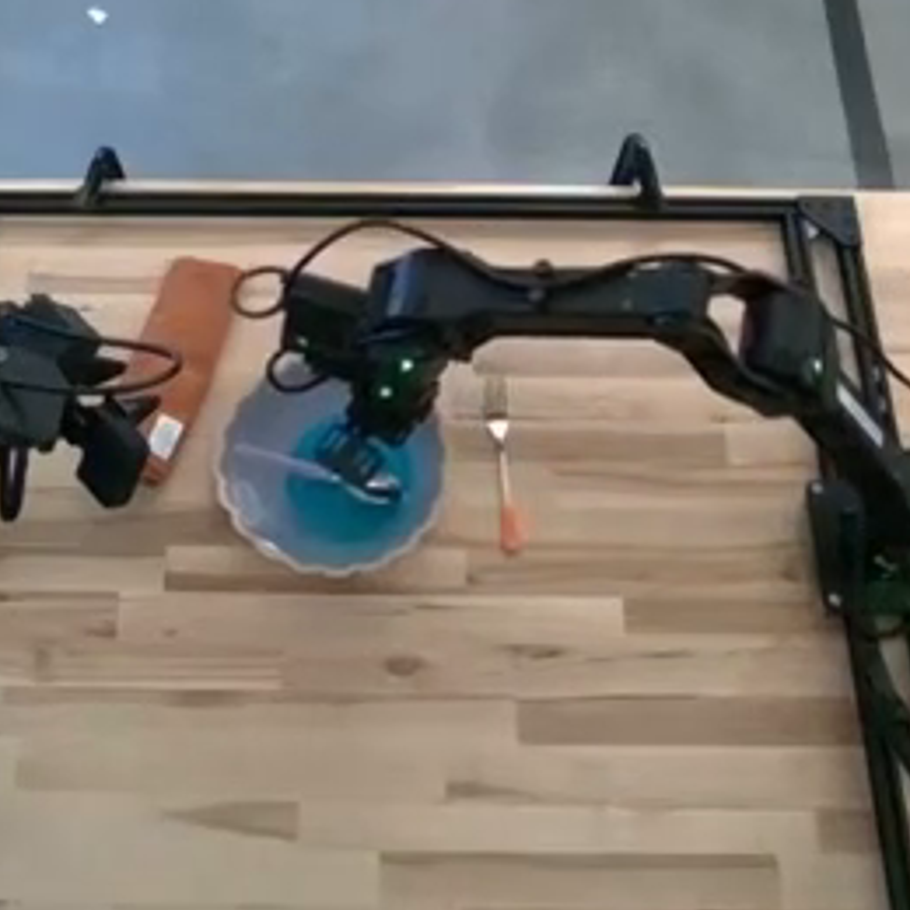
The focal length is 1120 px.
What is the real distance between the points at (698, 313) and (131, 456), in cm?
40.1
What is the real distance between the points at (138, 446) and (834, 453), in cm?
52.0
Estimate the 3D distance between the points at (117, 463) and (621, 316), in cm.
36.5
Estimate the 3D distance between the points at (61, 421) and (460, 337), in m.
0.298
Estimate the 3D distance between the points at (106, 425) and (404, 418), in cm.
27.0
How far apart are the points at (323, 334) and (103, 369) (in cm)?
18.2
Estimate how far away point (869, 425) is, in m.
0.841
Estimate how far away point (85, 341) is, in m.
0.785
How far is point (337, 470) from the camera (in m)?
0.944
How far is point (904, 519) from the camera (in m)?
0.891
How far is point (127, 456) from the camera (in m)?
0.791
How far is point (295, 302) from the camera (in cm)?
87.2
